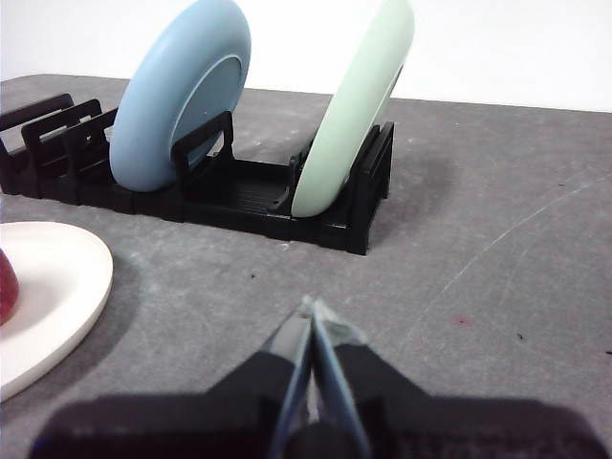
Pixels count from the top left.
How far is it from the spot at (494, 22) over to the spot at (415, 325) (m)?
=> About 0.564 m.
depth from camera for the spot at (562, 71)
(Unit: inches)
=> About 26.2 in.
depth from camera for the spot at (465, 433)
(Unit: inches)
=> About 2.1 in.
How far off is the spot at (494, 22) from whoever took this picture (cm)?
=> About 65.9 cm.
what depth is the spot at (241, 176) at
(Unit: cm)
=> About 48.9 cm.
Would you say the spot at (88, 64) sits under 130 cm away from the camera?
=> Yes.
